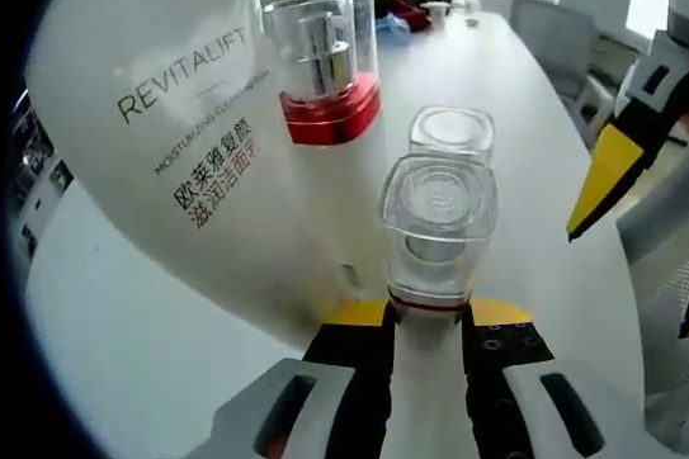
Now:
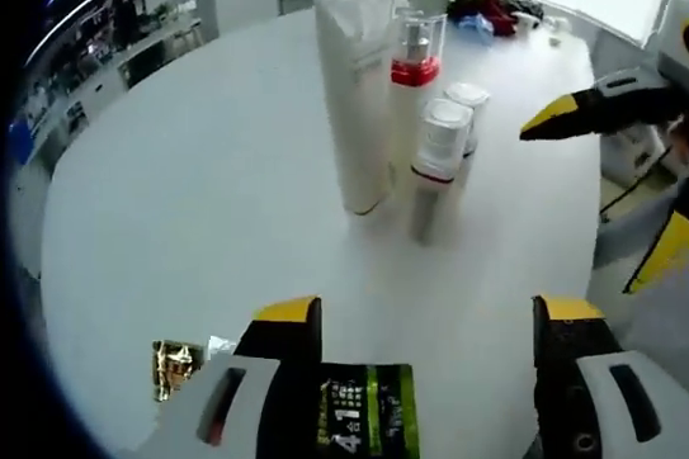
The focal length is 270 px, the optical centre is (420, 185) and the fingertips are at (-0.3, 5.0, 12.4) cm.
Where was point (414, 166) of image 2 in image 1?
[394, 293]
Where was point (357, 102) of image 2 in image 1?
[217, 246]
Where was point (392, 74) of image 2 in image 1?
[293, 129]
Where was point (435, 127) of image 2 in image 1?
[424, 242]
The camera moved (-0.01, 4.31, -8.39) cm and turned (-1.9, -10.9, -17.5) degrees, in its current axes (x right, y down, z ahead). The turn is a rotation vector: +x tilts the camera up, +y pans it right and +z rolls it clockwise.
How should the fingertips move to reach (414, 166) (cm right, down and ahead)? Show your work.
Same point in image 1: (394, 293)
Lens distortion: small
With the camera's turn undone = (394, 293) rotated by (1.9, 10.9, 17.5) degrees = (415, 277)
Shift in y = 277 − 166 = 111 px
Pixels from centre = 277 − 185 = 92 px
Depth = (focal length × move down − pixels from centre × move ahead) / shift = (270 × 4.31 − 92 × (-8.39)) / 111 = (1163.7 − (-771.88)) / 111 = 1935.58 / 111 = 17.4 cm
Right of the camera = (x − centre x) × depth / focal length = (414 − 420) × 17.4 / 270 = -0.4 cm
Down from the camera = (y − centre y) × depth / focal length = (166 − 185) × 17.4 / 270 = -1.2 cm
Offset = (right, down, depth) − fingertips = (-0.4, -1.2, 17.4) − (-0.3, 5.0, 12.4) = (-0.1, -6.2, 5.0) cm
Would the fingertips close on that exact spot? no
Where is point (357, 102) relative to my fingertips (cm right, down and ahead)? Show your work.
Same point in image 1: (217, 246)
Lens distortion: large, but it has little effect on this depth
With the camera's turn undone = (217, 246) rotated by (1.9, 10.9, 17.5) degrees = (282, 181)
Shift in y = 181 − 102 = 79 px
Pixels from centre = 181 − 185 = -4 px
Depth = (focal length × move down − pixels from centre × move ahead) / shift = (270 × 4.31 − (-4) × (-8.39)) / 79 = (1163.7 − 33.56) / 79 = 1130.14 / 79 = 14.3 cm
Right of the camera ≈ -3.6 cm
Down from the camera ≈ -4.7 cm
Offset = (right, down, depth) − fingertips = (-3.6, -4.7, 14.3) − (-0.3, 5.0, 12.4) = (-3.3, -9.7, 1.9) cm
Would the fingertips close on that exact spot? no
